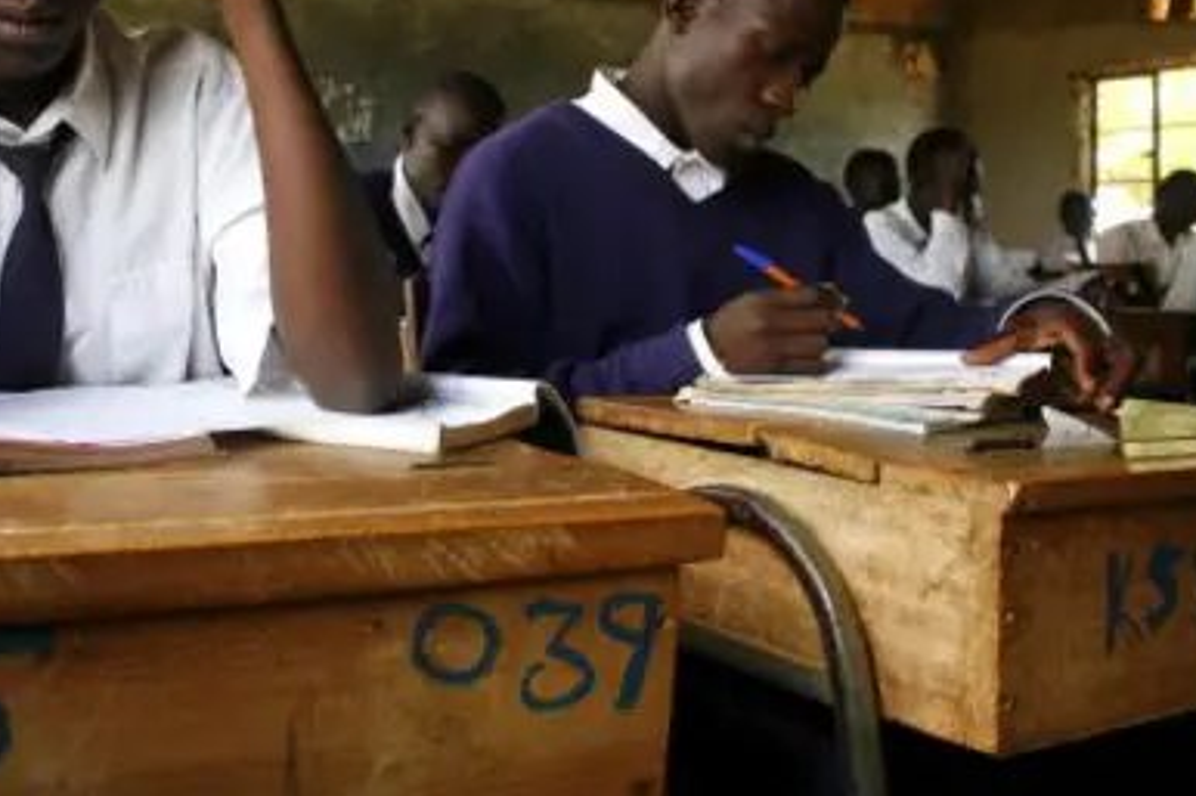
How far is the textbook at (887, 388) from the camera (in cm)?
137.0
